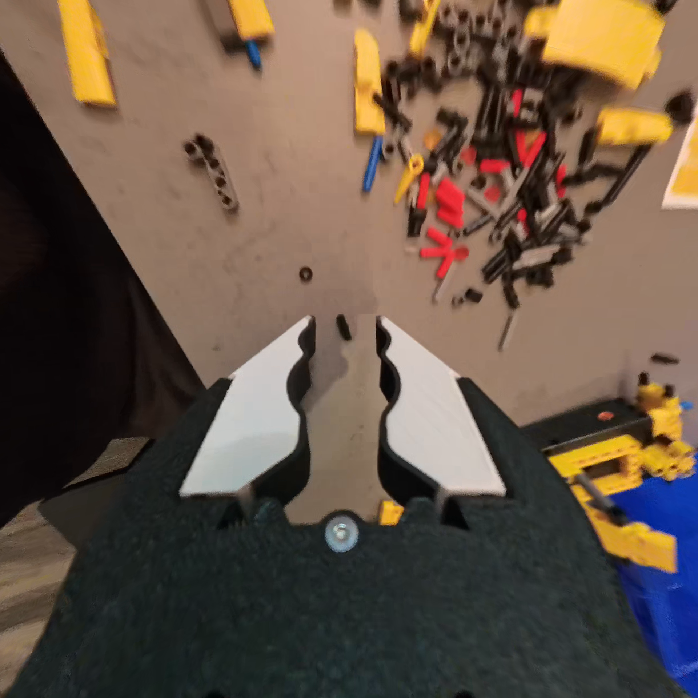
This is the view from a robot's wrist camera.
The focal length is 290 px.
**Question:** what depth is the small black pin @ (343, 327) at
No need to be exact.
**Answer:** 18 cm

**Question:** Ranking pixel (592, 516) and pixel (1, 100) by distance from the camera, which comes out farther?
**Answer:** Pixel (1, 100)

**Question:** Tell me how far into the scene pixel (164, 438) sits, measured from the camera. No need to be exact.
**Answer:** 7 cm

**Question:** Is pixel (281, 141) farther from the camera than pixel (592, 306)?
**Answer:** No

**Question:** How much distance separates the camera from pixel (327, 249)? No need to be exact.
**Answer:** 17 cm

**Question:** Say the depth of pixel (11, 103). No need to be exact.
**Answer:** 20 cm

